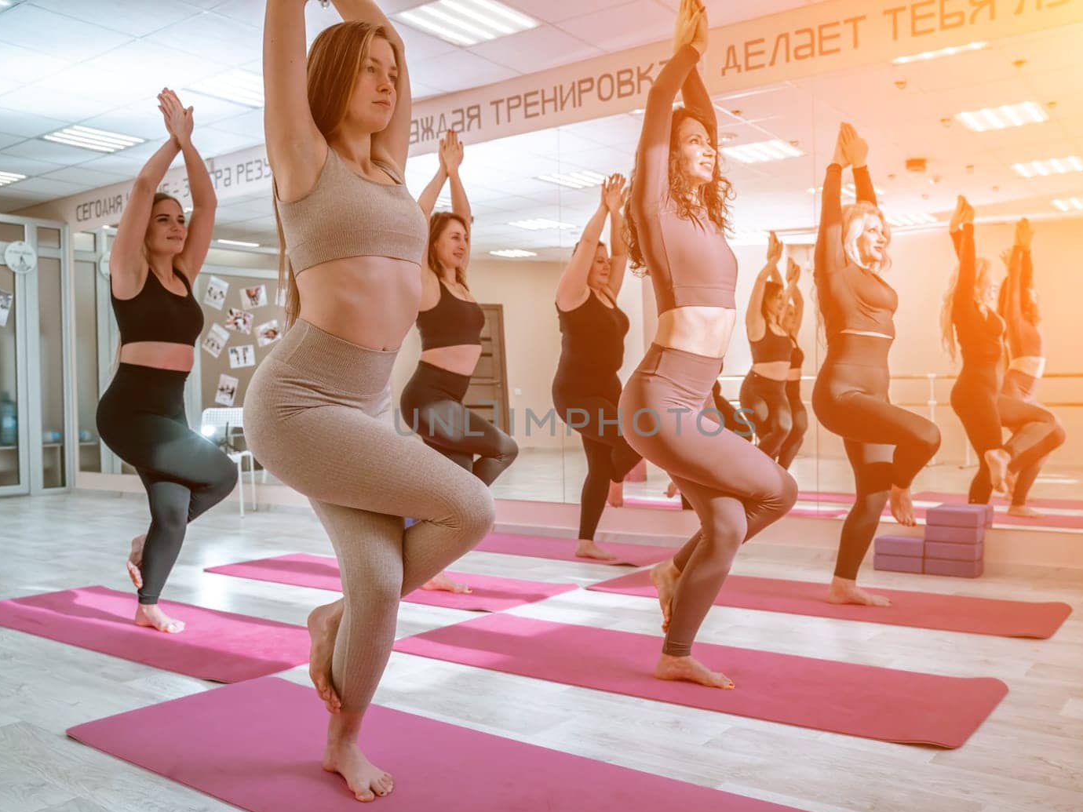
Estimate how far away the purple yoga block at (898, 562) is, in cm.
444.9
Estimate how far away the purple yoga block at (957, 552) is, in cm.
431.2
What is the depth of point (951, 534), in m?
4.305
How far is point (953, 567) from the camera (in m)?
4.309
